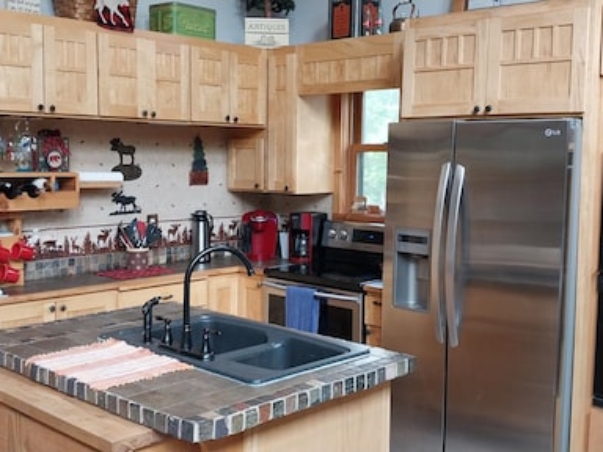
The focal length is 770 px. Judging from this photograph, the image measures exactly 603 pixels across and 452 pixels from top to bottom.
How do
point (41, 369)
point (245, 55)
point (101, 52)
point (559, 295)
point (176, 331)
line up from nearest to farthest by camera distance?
1. point (41, 369)
2. point (176, 331)
3. point (559, 295)
4. point (101, 52)
5. point (245, 55)

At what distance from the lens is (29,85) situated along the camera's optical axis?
3596 millimetres

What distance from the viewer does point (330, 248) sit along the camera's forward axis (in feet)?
14.9

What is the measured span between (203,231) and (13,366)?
2.57m

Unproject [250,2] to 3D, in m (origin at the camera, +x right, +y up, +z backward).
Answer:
(-0.31, 1.38, -4.76)

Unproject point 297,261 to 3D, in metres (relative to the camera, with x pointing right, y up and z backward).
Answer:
(-0.02, -0.21, -4.68)

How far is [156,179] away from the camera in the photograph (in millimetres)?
4604

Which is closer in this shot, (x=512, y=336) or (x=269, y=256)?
(x=512, y=336)

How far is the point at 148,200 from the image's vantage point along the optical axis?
458cm

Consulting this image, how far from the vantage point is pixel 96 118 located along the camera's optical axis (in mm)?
3888

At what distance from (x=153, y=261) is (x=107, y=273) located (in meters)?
0.42

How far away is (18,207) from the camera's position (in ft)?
12.2

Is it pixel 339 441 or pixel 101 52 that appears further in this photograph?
pixel 101 52

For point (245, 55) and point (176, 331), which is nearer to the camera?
point (176, 331)

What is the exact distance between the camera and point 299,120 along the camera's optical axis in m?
4.54

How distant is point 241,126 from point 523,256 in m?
2.03

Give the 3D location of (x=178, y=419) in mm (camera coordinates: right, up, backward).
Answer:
(-271, -426, -1693)

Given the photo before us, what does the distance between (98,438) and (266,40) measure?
3.35 metres

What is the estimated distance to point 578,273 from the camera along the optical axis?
3154mm

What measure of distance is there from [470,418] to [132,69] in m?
2.38

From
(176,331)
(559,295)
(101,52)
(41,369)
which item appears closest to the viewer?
(41,369)

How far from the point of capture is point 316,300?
4.08 metres

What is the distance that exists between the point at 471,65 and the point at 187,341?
6.16 ft
